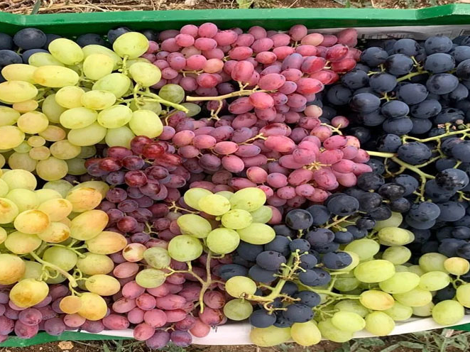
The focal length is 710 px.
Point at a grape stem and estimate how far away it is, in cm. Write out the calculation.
Pixel: (55, 268)
Edges: (29, 253), (77, 284)
Size in the image = √((77 - 29)² + (284 - 253)²) = 57 px
True size ≈ 3.8 cm
Distance from the camera = focal length · true size / size in the image = 710 · 3.8 / 57 = 47.3 cm
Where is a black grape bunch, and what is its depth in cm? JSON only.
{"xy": [466, 157], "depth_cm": 48.5}
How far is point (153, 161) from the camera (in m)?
0.484
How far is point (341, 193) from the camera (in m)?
0.503
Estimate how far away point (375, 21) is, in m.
0.527
